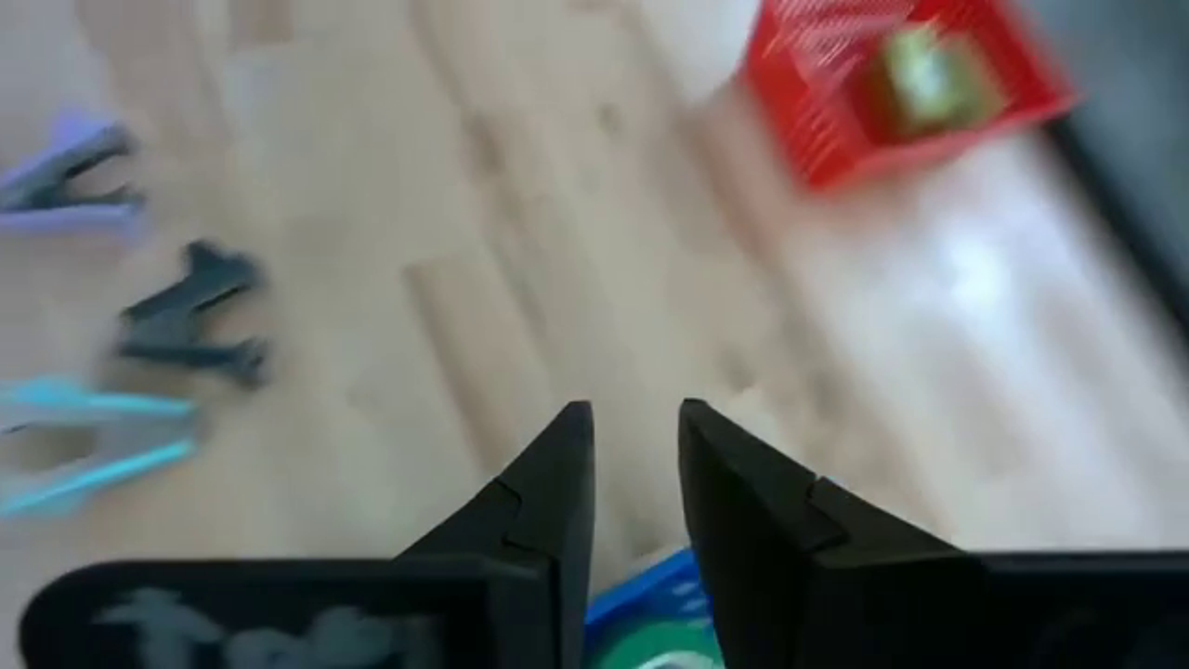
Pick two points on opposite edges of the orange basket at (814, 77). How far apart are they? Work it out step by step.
True size ≈ 16.5 cm
Edges: (757, 94), (1072, 94)
Size in pixels = 1072 - 757 = 315 px
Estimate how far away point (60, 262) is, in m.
0.235
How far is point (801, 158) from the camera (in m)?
0.319
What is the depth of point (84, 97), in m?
0.257
